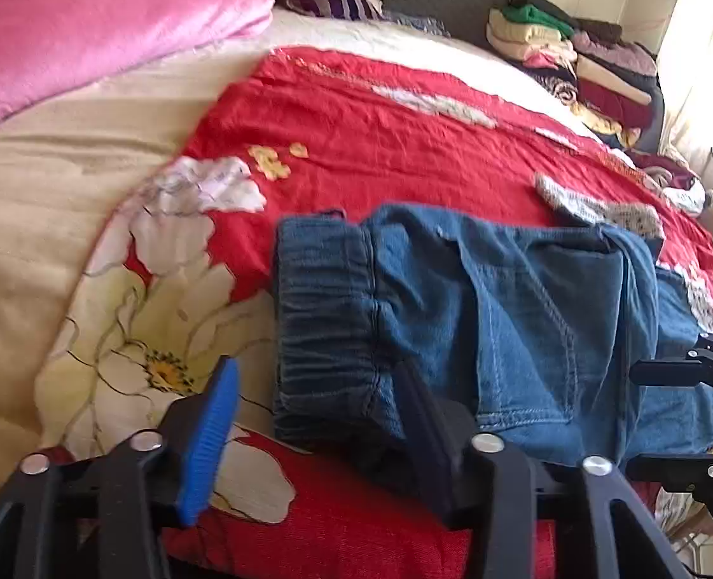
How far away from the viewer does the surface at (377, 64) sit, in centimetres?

It's roughly 62.9 centimetres from the lens.

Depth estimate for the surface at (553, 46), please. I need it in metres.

Somewhere near 1.437 metres.

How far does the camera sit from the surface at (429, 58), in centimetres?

96.1 centimetres from the camera.

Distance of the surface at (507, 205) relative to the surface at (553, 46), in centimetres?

About 173.3 centimetres, straight-line.

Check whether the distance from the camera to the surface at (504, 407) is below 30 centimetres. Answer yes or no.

yes

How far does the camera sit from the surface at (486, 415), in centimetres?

Maybe 14.9 centimetres.

